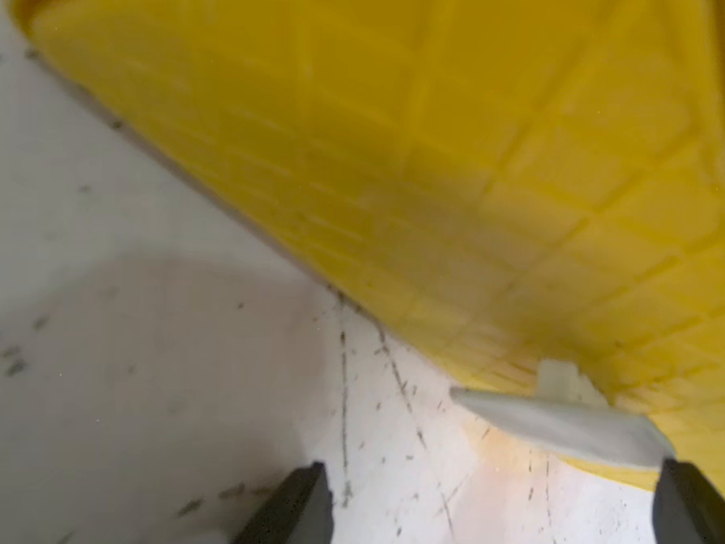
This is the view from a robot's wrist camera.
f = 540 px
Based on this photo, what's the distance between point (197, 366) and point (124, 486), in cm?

1.6 centimetres

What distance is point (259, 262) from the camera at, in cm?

9.7 centimetres

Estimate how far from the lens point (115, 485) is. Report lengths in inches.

3.4 inches

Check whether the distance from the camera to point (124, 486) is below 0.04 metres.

No

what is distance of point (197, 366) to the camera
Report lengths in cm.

9.1 centimetres

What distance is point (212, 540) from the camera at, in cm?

9.7 centimetres

